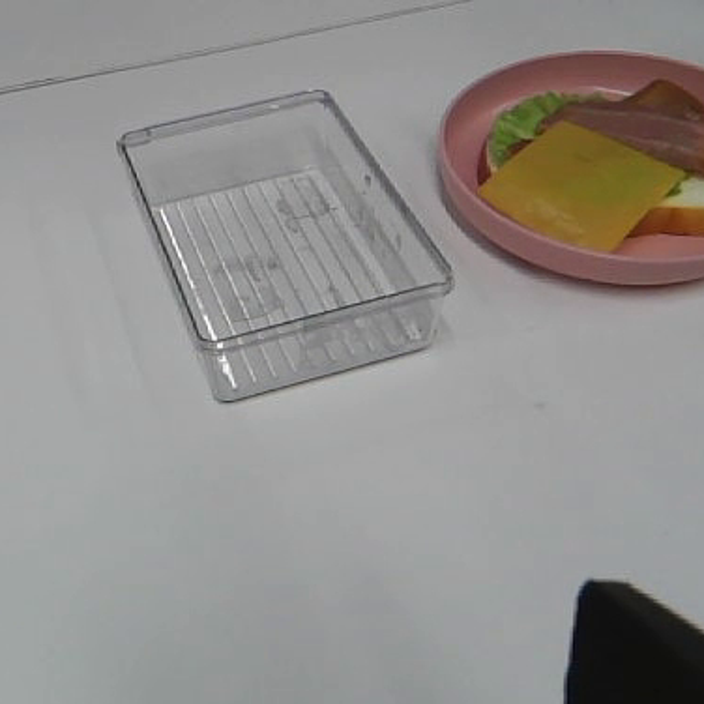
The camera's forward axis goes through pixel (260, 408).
Estimate the offset from the camera to the cheese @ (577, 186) in inches, expressed along x right, y down, z forward.

(7.1, -5.0, 21.0)

